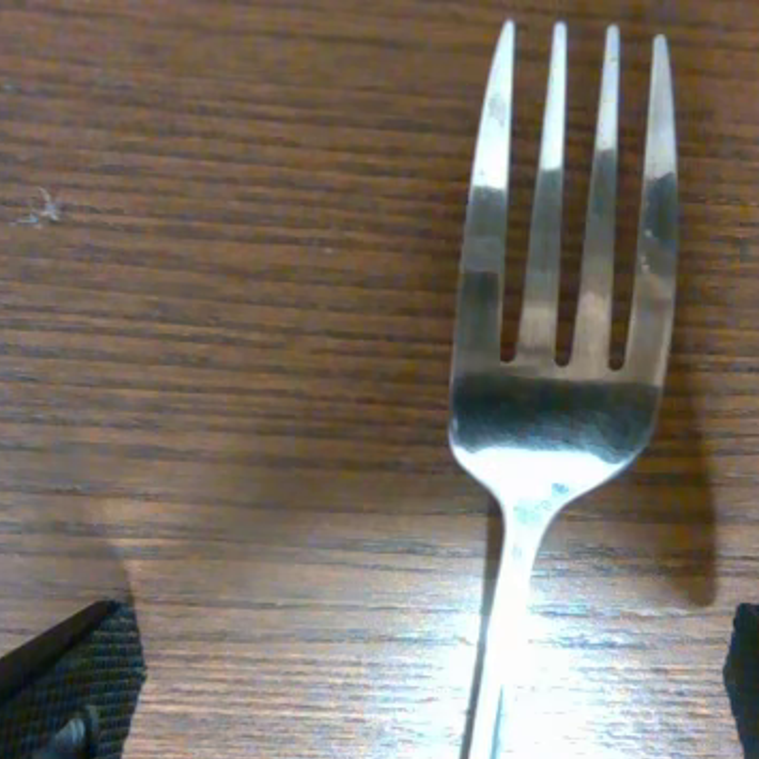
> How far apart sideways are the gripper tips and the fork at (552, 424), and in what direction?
Probably 1.5 cm to the right.
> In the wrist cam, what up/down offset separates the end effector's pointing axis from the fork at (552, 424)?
Move 3.2 cm up.
